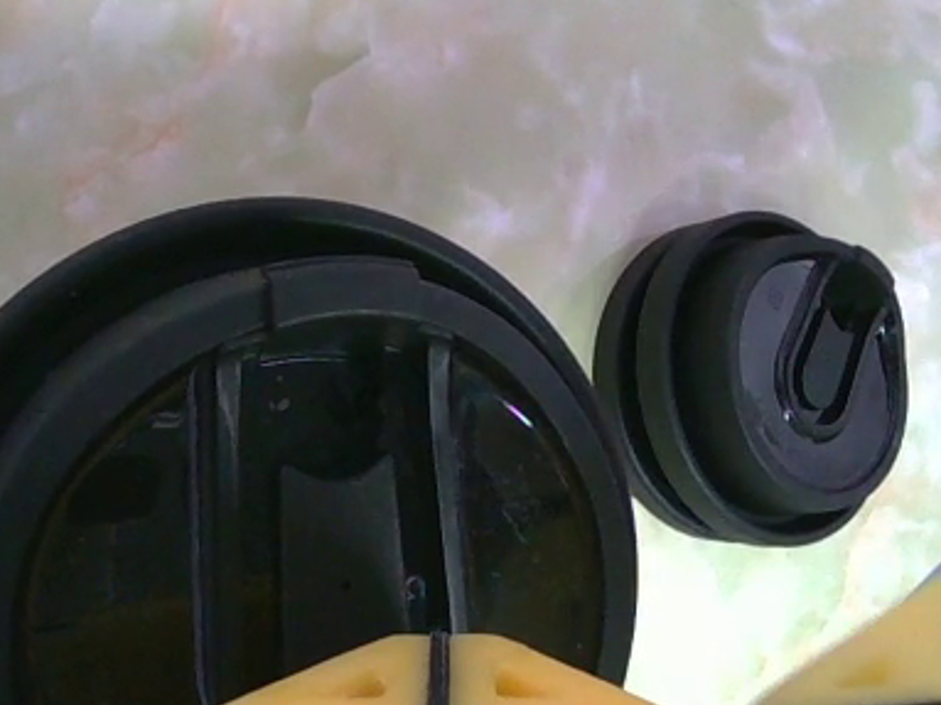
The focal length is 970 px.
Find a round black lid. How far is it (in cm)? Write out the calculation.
Position in the image: (750, 357)
Edge pixels: (750, 214), (750, 541)
Size in the image = 541 − 214 = 327 px
True size ≈ 8.5 cm
Distance from the camera = focal length × true size / size in the image = 970 × 8.5 / 327 = 25.2 cm
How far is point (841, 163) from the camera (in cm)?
30.0
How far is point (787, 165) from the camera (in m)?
0.290
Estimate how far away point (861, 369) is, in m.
0.252
